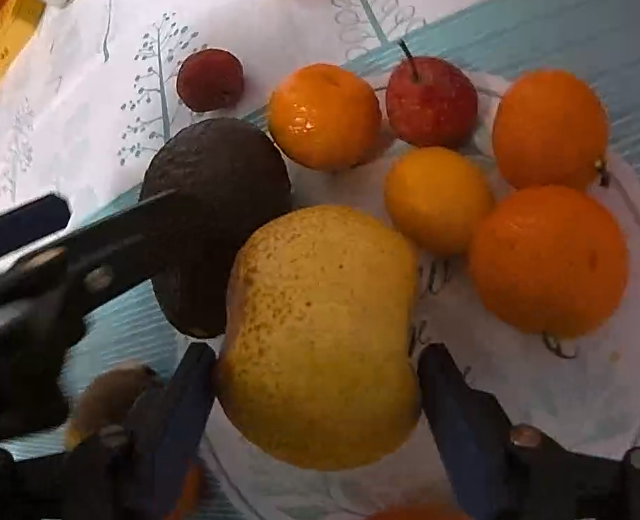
- how far apart pixel (149, 215) and pixel (447, 186)
[cm]
= 8.0
- how far apart pixel (198, 150) and pixel (113, 159)
[cm]
= 14.3
- how far apart pixel (324, 428) and pixel (308, 435)
[cm]
= 0.5
- Work out how much farther pixel (198, 150) lies from the camera than pixel (447, 186) does. [cm]
= 2.1
- what is the distance from camera to pixel (113, 159) minus the distance to pixel (334, 461)
[cm]
= 14.2
